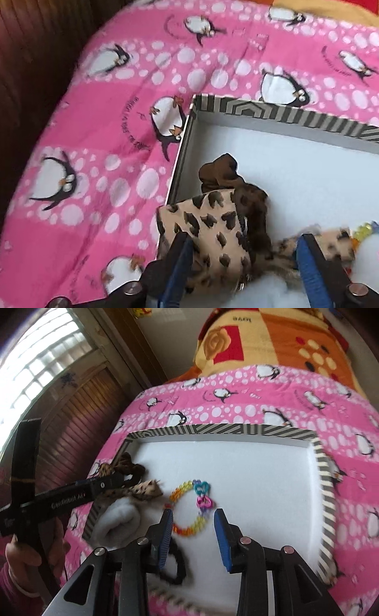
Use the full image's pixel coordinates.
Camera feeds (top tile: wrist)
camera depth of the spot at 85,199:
186mm
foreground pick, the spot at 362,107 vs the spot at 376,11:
the spot at 362,107
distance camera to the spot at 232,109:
205mm
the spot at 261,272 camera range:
139mm
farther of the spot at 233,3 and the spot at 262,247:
the spot at 233,3
